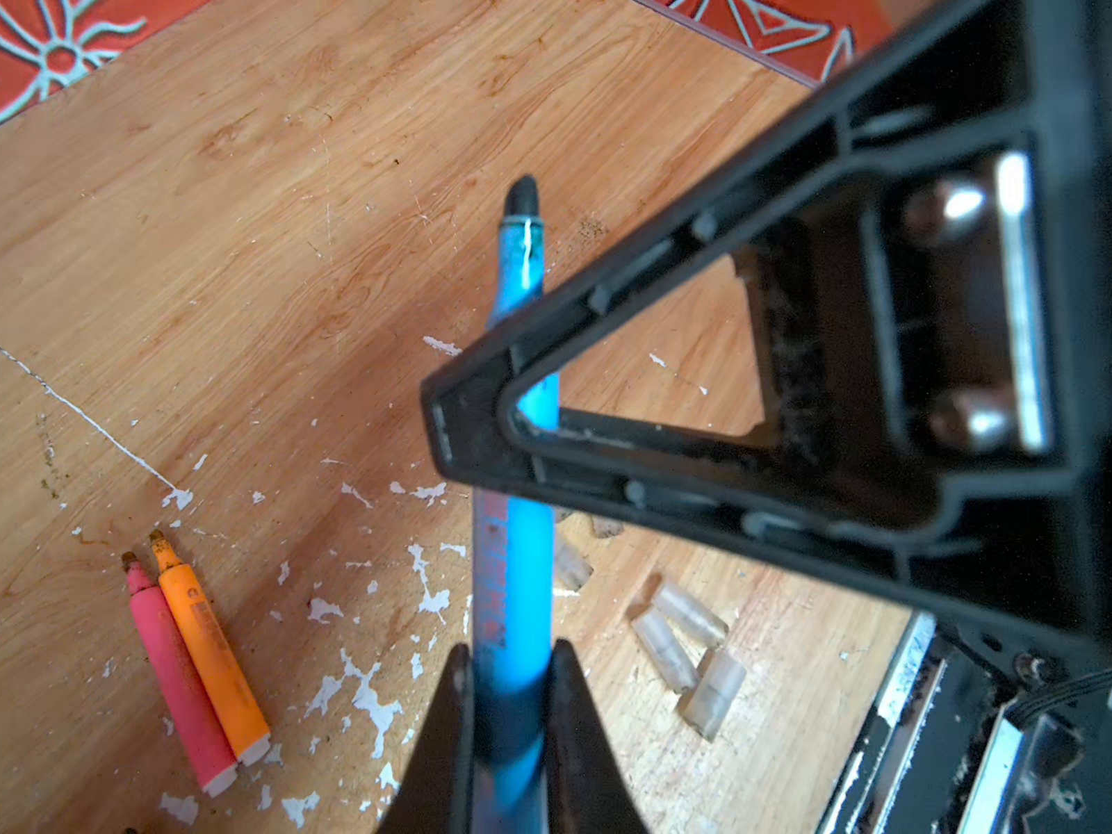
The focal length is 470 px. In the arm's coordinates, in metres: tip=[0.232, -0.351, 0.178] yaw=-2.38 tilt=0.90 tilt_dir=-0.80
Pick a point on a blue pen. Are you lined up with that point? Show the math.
Blue pen: at (512, 522)
Going straight down, the gripper lands at: (498, 672)
Gap right in the image ≈ 0.002 m
Gap up in the image ≈ 0.023 m
Image right, in the arm's axes = (cos(yaw), sin(yaw)) = (cos(-2.38), sin(-2.38)) = (-0.724, -0.690)
Image up, in the arm's axes = (-sin(yaw), cos(yaw)) = (0.690, -0.724)
Move = gap right * image right + gap up * image up = 0.002 * (-0.724, -0.690) + 0.023 * (0.690, -0.724) = (0.014, -0.018) m
Goal = tip + move = (0.232, -0.351) + (0.014, -0.018) = (0.246, -0.369) m
Distance to move = sqrt(0.014^2 + (-0.018)^2) = 0.023 m
Lined up (within 0.02 m)? 0.023 >= 0.02, so no
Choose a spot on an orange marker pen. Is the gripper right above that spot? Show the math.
Orange marker pen: at (238, 714)
Going straight down, the gripper lands at: (498, 672)
Gap right in the image ≈ -0.125 m
Gap up in the image ≈ -0.025 m
Image right, in the arm's axes = (cos(yaw), sin(yaw)) = (cos(-2.38), sin(-2.38)) = (-0.724, -0.690)
Image up, in the arm's axes = (-sin(yaw), cos(yaw)) = (0.690, -0.724)
Move = gap right * image right + gap up * image up = -0.125 * (-0.724, -0.690) + (-0.025) * (0.690, -0.724) = (0.073, 0.104) m
Goal = tip + move = (0.232, -0.351) + (0.073, 0.104) = (0.305, -0.247) m
Distance to move = sqrt(0.073^2 + 0.104^2) = 0.127 m
Lined up (within 0.02 m)? 0.127 >= 0.02, so no
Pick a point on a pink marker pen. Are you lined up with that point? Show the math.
Pink marker pen: at (210, 757)
Going straight down, the gripper lands at: (498, 672)
Gap right in the image ≈ -0.134 m
Gap up in the image ≈ -0.041 m
Image right, in the arm's axes = (cos(yaw), sin(yaw)) = (cos(-2.38), sin(-2.38)) = (-0.724, -0.690)
Image up, in the arm's axes = (-sin(yaw), cos(yaw)) = (0.690, -0.724)
Move = gap right * image right + gap up * image up = -0.134 * (-0.724, -0.690) + (-0.041) * (0.690, -0.724) = (0.069, 0.122) m
Goal = tip + move = (0.232, -0.351) + (0.069, 0.122) = (0.301, -0.229) m
Distance to move = sqrt(0.069^2 + 0.122^2) = 0.140 m
Lined up (within 0.02 m)? 0.140 >= 0.02, so no
